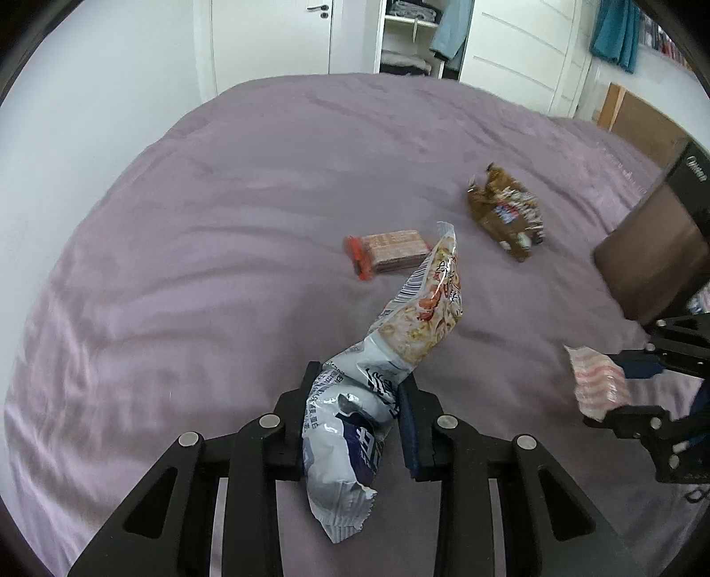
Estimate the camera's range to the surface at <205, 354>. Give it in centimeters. Depth: 12.2 cm.
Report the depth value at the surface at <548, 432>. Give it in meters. It's 0.110 m away.
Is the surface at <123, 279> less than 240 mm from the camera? yes
